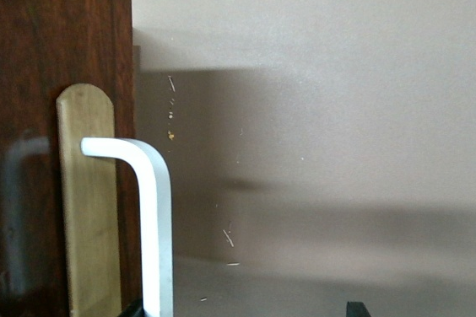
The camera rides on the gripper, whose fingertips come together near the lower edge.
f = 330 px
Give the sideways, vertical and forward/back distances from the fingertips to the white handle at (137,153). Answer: The three-part move needed to put the fingertips on the white handle at (137,153) is 4.2 centimetres to the left, 7.7 centimetres up and 3.0 centimetres back.
